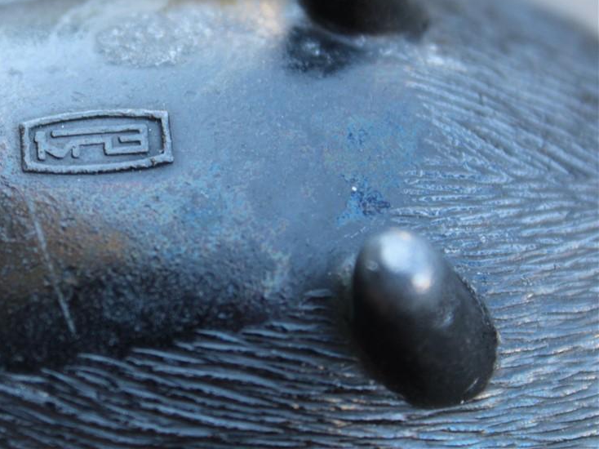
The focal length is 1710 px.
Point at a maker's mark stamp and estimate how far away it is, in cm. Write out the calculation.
Pixel: (95, 140)
Endpoints: (21, 146), (168, 136)
Size in the image = √((168 − 21)² + (146 − 136)²) = 147 px
Real size ≈ 1.2 cm
Depth = focal length × real size / size in the image = 1710 × 1.2 / 147 = 14.0 cm
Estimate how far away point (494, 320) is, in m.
0.136
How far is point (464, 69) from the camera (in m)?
0.146
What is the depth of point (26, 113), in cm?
14.0
